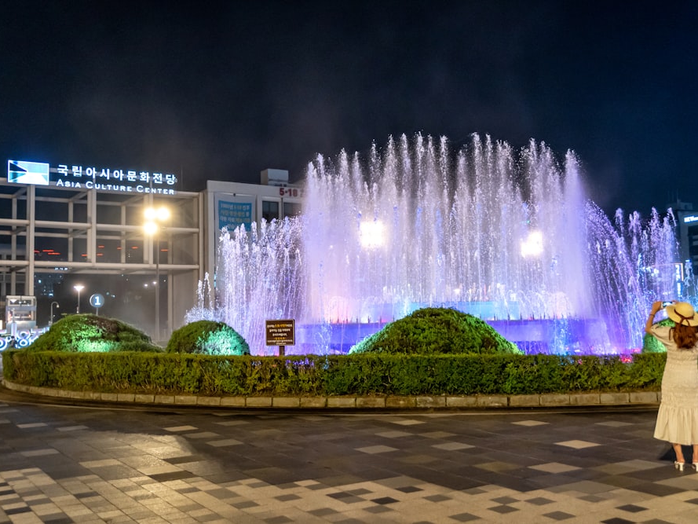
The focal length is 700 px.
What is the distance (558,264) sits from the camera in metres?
25.5

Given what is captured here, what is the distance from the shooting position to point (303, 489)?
250 inches

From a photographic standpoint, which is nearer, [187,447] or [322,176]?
[187,447]

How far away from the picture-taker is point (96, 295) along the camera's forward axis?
118 ft

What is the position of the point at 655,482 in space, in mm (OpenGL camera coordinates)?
(2747, -1974, -6271)

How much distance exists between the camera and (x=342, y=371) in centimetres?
1203

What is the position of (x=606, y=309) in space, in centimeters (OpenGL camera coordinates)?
(1105, -202, -3008)

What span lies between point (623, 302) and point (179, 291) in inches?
1281

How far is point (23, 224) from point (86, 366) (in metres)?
33.8

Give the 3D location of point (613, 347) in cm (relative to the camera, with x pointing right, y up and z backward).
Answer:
(738, -239, -1957)

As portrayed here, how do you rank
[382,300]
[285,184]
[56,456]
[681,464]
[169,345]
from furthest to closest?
[285,184] > [382,300] > [169,345] > [56,456] > [681,464]

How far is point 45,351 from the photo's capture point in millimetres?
15446

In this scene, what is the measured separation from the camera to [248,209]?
5042 cm

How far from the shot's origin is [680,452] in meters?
6.67

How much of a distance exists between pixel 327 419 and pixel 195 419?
2.04 metres

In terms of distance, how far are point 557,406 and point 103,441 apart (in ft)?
22.9

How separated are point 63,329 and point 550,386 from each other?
1115 centimetres

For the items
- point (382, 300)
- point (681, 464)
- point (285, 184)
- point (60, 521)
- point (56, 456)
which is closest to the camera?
point (60, 521)

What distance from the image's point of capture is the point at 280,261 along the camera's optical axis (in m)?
47.1

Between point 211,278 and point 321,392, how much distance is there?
37.8 metres

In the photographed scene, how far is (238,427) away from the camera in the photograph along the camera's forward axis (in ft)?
32.6

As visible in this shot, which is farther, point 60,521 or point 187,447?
point 187,447

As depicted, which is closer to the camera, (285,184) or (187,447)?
(187,447)
